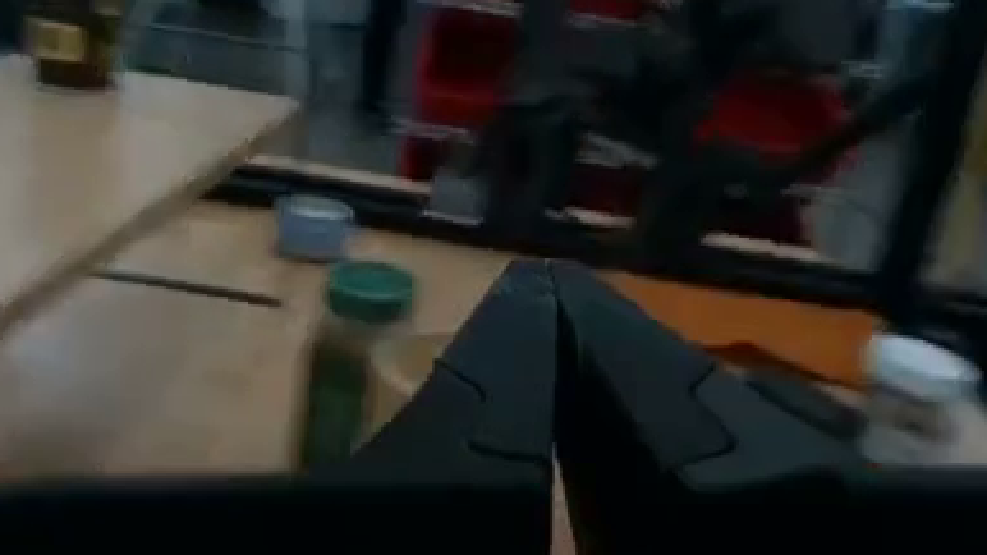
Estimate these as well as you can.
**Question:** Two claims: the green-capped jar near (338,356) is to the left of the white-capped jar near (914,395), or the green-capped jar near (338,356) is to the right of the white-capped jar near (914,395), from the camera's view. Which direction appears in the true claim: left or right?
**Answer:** Left

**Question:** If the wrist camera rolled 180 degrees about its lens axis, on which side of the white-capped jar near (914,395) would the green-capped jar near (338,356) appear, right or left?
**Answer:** Right

